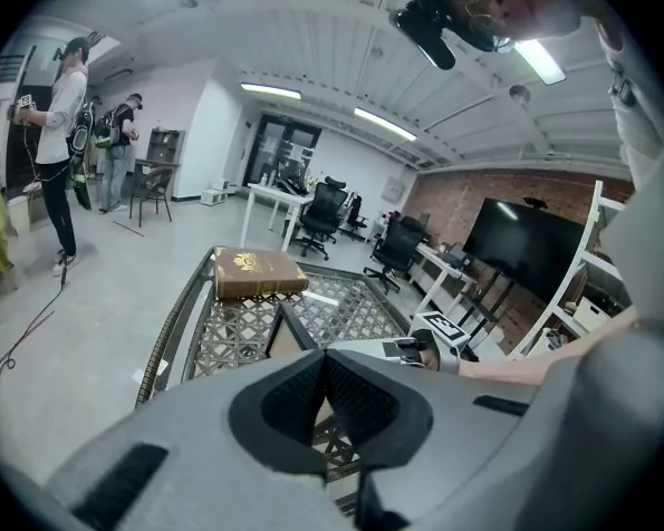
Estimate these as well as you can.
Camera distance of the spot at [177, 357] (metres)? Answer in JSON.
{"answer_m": 0.18}
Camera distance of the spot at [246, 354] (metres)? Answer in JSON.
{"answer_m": 0.24}
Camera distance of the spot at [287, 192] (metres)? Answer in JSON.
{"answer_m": 1.83}
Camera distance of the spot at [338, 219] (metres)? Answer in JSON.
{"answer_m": 2.56}
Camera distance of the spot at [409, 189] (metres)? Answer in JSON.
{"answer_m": 4.37}
